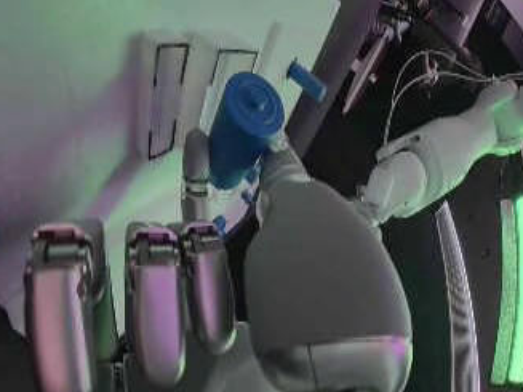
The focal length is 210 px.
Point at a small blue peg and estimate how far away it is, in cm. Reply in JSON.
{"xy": [307, 80], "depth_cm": 19.7}
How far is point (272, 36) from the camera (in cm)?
15.9
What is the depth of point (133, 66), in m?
0.089
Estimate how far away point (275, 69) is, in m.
0.187
